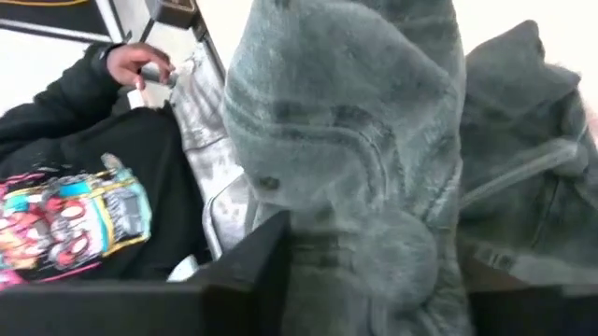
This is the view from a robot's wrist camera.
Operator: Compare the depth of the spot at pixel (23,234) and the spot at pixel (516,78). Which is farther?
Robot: The spot at pixel (23,234).
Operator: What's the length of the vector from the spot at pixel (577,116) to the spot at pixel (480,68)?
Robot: ~0.046 metres.
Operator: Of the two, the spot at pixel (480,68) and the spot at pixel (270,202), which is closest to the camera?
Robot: The spot at pixel (270,202).
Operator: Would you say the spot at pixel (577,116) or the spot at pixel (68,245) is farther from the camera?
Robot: The spot at pixel (68,245).
